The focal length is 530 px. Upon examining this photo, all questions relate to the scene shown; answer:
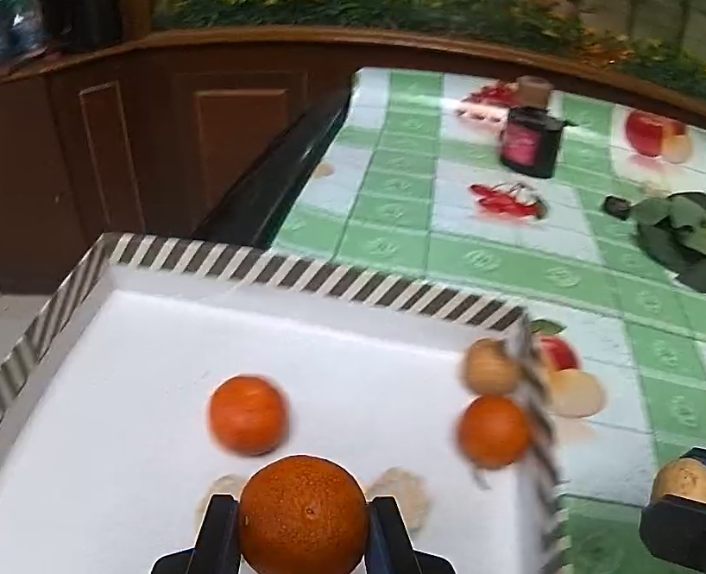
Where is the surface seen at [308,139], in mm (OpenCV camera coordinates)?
(-40, -143, 499)

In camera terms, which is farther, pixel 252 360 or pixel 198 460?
pixel 252 360

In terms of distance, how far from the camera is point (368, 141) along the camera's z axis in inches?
20.57

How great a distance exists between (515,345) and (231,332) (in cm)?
14.2

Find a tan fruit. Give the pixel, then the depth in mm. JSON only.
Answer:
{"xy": [488, 368], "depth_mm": 241}

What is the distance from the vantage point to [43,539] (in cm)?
15.9

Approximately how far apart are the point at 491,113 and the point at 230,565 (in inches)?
21.98

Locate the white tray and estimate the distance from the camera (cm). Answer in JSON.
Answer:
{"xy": [135, 376], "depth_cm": 23.1}

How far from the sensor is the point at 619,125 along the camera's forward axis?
537 mm

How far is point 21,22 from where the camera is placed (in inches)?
43.54

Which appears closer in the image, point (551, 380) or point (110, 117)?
point (551, 380)

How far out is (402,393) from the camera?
246 mm

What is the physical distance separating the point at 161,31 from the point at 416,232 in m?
1.137

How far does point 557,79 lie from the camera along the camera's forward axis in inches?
44.27

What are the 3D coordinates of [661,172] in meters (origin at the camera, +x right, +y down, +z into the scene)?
(0.352, -0.146, 0.529)

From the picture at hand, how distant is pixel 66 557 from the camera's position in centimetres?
15.6

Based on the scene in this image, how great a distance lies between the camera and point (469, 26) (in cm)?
116.4

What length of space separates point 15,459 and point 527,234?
364mm

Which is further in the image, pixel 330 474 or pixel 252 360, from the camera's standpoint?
pixel 252 360
